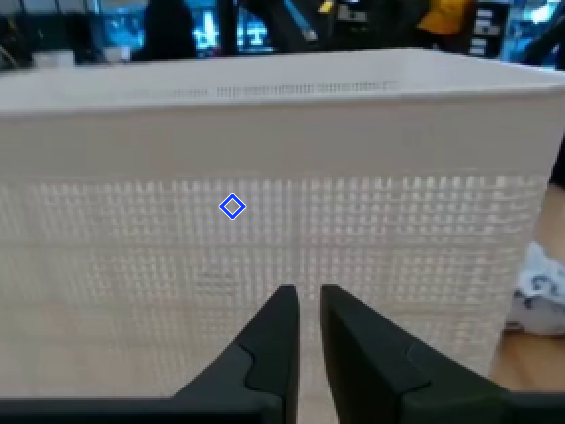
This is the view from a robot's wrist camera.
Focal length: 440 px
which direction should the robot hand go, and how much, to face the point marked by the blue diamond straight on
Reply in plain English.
Before approaching the point marked by the blue diamond, the arm must first move 0.8in left and 0.4in up.
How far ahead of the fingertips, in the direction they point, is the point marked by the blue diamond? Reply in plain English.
The fingertips would come level with the point marked by the blue diamond after a forward move of 1.6in.
